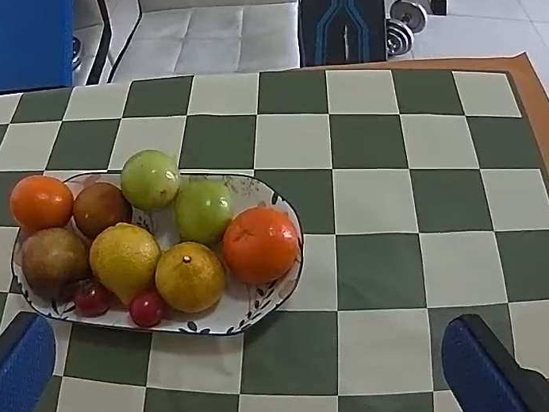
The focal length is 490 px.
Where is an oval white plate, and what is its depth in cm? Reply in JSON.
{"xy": [243, 305], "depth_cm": 40.1}
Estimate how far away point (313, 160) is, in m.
0.494
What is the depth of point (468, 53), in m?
1.593
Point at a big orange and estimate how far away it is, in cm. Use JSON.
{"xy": [260, 240], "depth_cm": 38.3}
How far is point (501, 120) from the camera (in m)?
0.502
